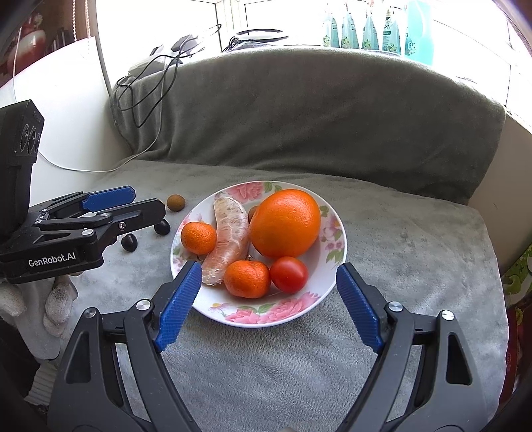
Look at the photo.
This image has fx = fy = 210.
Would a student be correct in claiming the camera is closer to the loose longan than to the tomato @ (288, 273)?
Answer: no
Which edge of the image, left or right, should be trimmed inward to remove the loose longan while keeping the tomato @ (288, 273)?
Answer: left
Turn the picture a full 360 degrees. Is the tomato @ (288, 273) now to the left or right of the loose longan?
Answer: right
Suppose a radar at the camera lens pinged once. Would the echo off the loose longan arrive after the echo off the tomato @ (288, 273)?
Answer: yes
